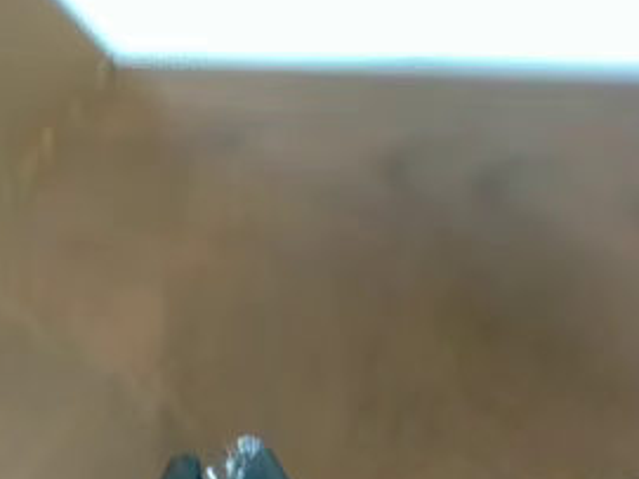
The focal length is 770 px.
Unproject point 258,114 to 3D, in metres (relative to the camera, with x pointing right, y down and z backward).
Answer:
(-0.060, -0.119, -0.734)

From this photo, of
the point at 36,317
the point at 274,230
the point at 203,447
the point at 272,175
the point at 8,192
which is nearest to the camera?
the point at 203,447

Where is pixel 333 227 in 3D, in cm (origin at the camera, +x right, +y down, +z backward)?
(0.9, -0.9, -59.6)

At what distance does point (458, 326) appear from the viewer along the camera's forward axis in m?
0.49

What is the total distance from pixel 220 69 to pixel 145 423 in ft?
1.33

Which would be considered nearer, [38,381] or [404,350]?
[404,350]

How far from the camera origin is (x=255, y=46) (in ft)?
2.53

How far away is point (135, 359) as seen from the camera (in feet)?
2.04

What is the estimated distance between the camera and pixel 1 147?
900 mm

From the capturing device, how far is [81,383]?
2.109ft

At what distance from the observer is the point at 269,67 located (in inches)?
30.34

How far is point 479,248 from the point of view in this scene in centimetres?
51.8

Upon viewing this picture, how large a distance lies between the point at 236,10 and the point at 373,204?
0.27 metres

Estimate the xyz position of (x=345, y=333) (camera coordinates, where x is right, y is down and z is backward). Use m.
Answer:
(0.016, 0.065, -0.533)

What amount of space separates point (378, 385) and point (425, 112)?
0.760ft

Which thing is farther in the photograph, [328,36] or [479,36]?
[328,36]

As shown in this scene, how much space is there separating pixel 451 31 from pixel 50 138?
1.825 feet

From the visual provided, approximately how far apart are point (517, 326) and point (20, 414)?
1.446ft

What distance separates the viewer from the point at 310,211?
0.62 metres

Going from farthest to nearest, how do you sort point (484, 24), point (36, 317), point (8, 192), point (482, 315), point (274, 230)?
1. point (8, 192)
2. point (36, 317)
3. point (274, 230)
4. point (484, 24)
5. point (482, 315)

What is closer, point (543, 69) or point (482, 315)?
point (482, 315)

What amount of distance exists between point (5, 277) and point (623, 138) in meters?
0.62

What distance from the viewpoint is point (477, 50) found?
607 mm
